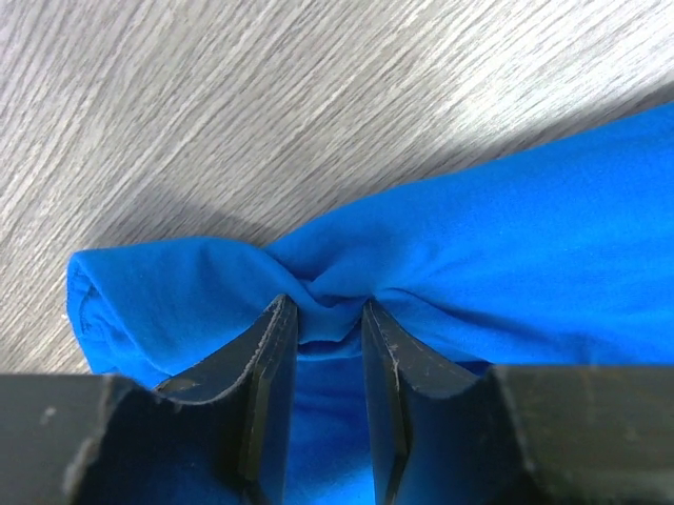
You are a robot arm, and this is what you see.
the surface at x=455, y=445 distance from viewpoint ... 4.7 cm
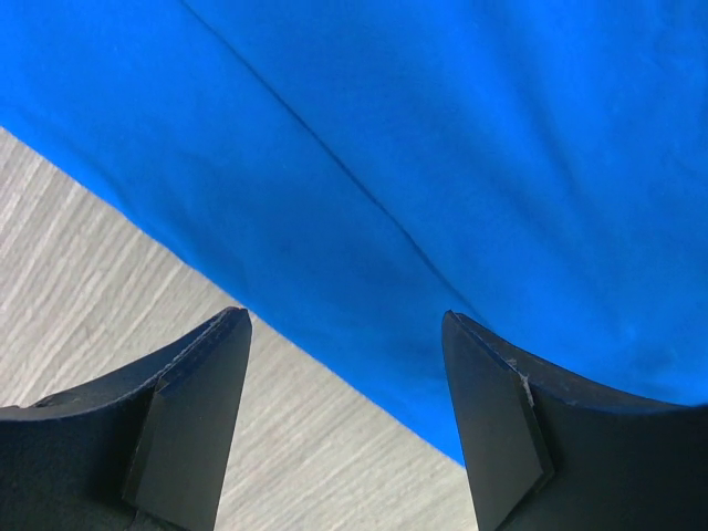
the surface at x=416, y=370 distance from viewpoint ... 17.9 cm
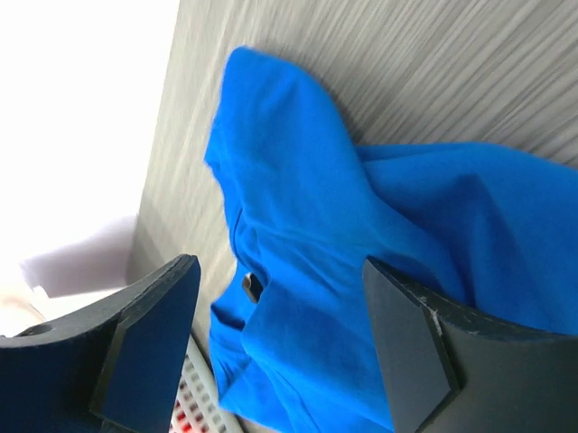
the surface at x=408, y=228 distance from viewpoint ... 12.2 cm
